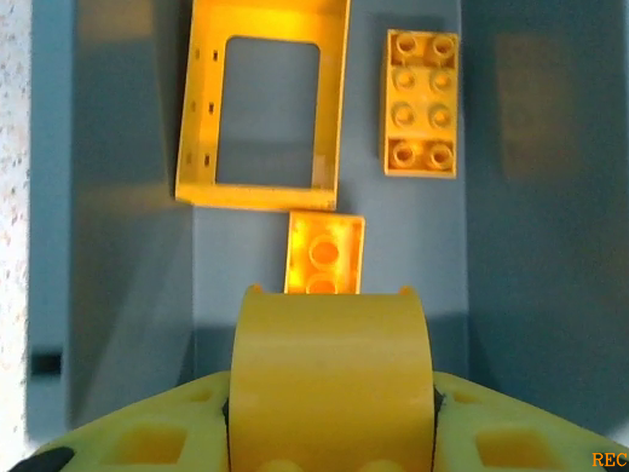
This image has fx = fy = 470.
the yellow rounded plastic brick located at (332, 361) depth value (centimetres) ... 7.3
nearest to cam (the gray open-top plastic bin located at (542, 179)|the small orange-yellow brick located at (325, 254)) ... gray open-top plastic bin
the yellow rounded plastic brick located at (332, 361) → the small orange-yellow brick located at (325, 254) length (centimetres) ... 12.5
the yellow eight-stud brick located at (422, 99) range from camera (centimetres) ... 20.5
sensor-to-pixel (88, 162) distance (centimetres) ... 11.7
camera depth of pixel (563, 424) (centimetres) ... 6.8
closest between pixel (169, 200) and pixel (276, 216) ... pixel (169, 200)
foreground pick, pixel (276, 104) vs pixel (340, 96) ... pixel (340, 96)
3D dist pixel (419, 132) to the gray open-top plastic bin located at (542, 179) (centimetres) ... 6.6
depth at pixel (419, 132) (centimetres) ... 20.4
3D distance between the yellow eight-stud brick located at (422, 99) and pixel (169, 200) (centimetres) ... 11.5
